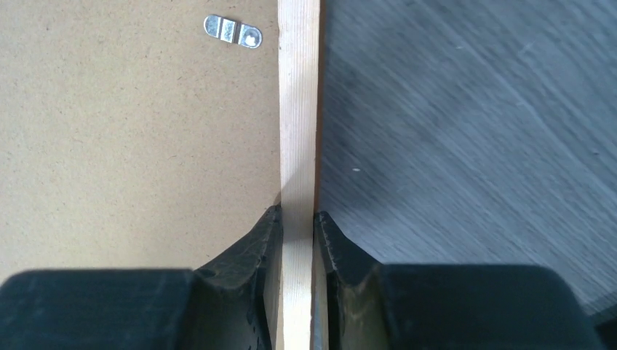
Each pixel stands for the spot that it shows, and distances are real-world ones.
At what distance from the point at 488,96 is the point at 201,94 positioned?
0.386ft

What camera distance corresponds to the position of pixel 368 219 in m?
0.157

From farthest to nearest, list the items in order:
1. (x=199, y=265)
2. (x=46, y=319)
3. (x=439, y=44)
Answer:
(x=199, y=265) → (x=439, y=44) → (x=46, y=319)

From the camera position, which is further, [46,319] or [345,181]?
[345,181]

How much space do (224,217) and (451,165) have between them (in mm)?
110

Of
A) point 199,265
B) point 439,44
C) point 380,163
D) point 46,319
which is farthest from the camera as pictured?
point 199,265

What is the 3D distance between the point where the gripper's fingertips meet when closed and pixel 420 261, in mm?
69

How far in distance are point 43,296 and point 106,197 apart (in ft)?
0.494

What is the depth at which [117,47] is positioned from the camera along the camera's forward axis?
13.0cm

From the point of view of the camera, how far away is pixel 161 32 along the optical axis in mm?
125

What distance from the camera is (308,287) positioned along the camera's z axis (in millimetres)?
162

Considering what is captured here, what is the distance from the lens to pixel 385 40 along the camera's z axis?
122 millimetres

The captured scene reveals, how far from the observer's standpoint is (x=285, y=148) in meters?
0.133

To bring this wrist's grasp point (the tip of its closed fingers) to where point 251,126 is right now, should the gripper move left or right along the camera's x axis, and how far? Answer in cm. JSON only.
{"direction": "left", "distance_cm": 2.0}

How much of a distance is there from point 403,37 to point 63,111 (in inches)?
6.09

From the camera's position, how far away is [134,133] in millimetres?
145

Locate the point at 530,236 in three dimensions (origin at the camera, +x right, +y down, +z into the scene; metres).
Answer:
(0.106, 0.027, 0.147)

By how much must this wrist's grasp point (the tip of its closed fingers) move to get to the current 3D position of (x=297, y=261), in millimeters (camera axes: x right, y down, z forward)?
(-1, 23, 7)

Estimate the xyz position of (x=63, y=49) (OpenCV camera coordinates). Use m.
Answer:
(-0.103, -0.056, 0.133)

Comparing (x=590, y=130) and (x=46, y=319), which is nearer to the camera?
(x=46, y=319)

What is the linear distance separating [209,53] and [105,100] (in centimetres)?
5.5

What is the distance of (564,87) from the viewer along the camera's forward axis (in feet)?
0.394

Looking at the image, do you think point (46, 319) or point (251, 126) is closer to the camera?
point (46, 319)

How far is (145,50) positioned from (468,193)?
153 millimetres

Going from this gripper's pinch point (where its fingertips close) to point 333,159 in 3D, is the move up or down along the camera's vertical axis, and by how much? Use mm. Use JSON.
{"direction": "up", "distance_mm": 27}

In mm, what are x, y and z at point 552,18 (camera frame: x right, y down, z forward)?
(89, -57, 112)

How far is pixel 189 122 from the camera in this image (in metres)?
0.139
